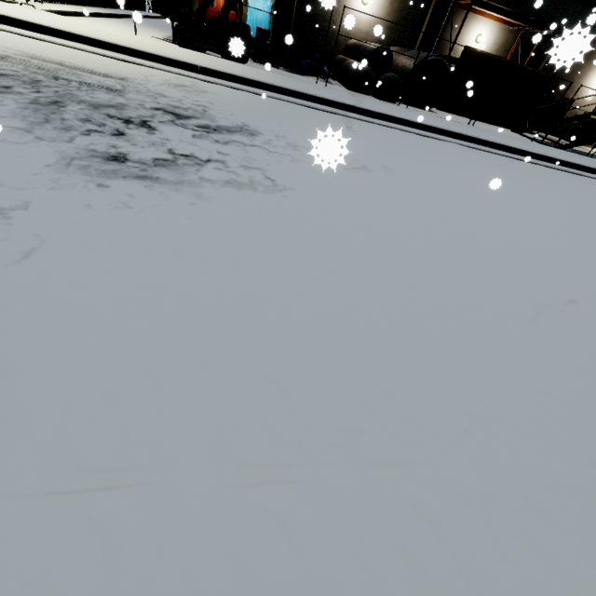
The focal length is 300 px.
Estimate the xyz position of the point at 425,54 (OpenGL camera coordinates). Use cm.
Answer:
(552, 1058, -1295)

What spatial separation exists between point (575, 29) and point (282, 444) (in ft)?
7.08

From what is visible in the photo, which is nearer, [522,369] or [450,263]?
[522,369]

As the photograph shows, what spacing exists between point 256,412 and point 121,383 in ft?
2.22

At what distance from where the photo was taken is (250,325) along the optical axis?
191cm

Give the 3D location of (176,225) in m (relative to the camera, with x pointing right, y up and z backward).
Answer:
(-1.04, 0.62, -2.56)

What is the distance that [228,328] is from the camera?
6.08ft

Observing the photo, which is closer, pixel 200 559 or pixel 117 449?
pixel 200 559

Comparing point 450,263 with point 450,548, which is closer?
point 450,548

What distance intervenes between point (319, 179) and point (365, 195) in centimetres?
68

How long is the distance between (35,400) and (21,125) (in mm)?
3687

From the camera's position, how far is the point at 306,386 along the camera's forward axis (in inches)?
66.1

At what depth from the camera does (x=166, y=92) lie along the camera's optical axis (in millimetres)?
5926

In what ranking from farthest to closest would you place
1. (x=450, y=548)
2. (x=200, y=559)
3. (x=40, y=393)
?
(x=40, y=393), (x=450, y=548), (x=200, y=559)

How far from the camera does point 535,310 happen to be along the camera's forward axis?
286cm

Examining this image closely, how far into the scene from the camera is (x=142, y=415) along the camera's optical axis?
136 centimetres

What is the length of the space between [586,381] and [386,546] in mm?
2147

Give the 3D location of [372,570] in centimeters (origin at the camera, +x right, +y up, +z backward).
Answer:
(29, -105, -114)

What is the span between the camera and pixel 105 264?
203cm

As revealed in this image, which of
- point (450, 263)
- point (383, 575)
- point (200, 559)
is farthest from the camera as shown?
point (450, 263)

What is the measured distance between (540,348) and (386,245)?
1602 millimetres

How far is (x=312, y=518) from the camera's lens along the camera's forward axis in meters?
1.22

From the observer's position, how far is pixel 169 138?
13.4 feet
